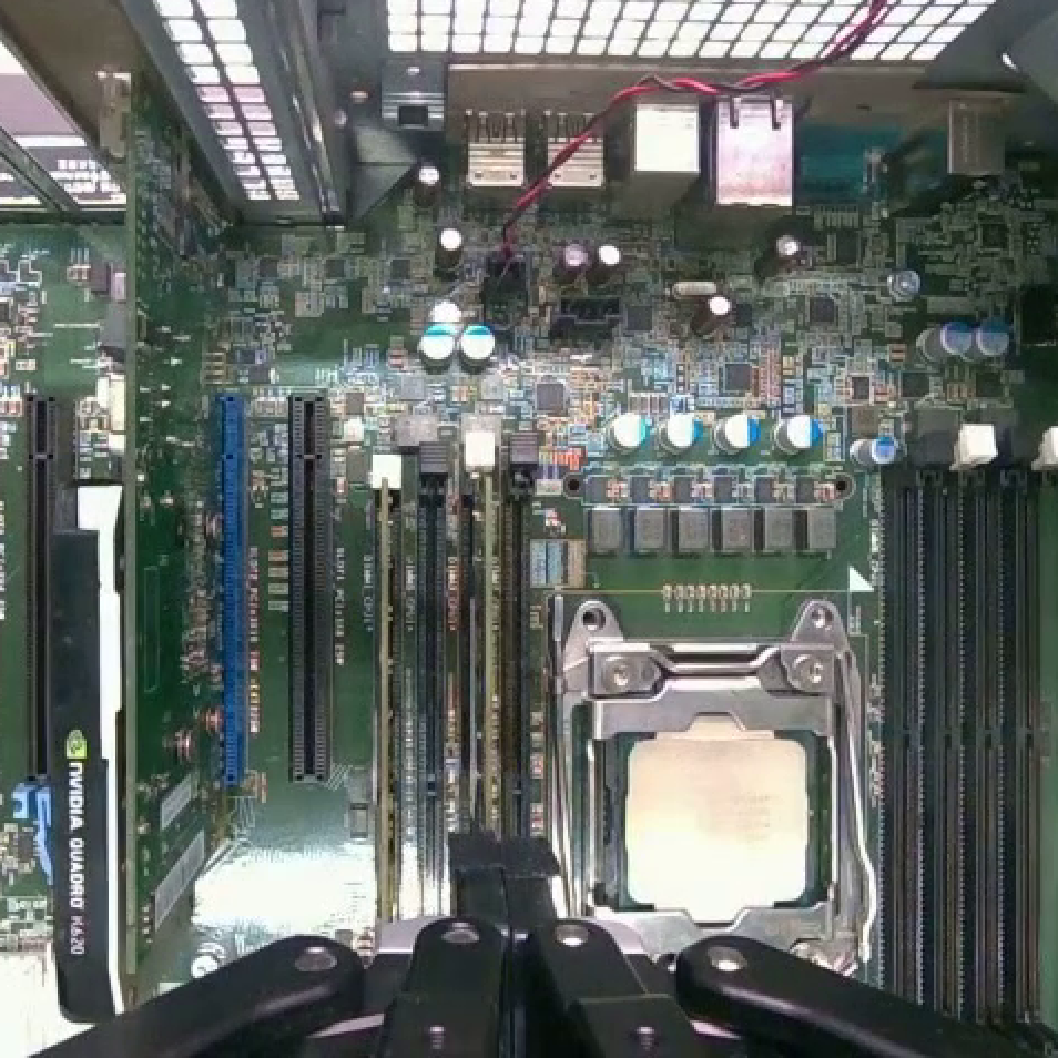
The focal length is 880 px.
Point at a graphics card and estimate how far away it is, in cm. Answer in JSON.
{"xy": [80, 746], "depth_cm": 14.1}
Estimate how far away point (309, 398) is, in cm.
20.2
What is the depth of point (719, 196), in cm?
18.5
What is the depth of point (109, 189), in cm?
19.5
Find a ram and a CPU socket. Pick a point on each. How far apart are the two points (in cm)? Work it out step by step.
Ram: at (493, 657), depth ≈ 21.1 cm
CPU socket: at (713, 815), depth ≈ 20.6 cm
Difference across the image ≈ 6.3 cm
Depth difference = 21.1 − 20.6 = 0.5 cm
Total distance = √(difference across the image² + depth difference²) = √(6.3² + 0.5²) = 6.3 cm
